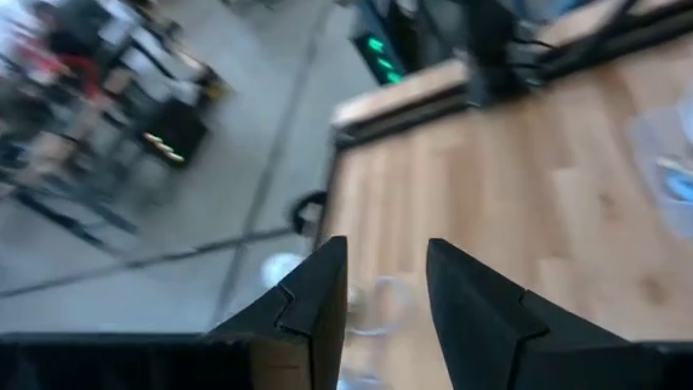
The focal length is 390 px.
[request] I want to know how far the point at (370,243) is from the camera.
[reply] 0.69 meters
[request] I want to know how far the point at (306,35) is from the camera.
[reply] 4.24 meters
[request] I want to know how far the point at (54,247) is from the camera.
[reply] 4.13 meters
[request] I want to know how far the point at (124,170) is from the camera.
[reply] 3.52 meters
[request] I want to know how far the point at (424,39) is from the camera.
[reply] 2.31 meters
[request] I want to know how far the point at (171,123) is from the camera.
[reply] 3.51 meters
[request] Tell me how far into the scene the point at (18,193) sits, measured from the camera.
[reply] 3.13 meters
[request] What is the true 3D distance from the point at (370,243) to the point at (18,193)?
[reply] 3.59 meters
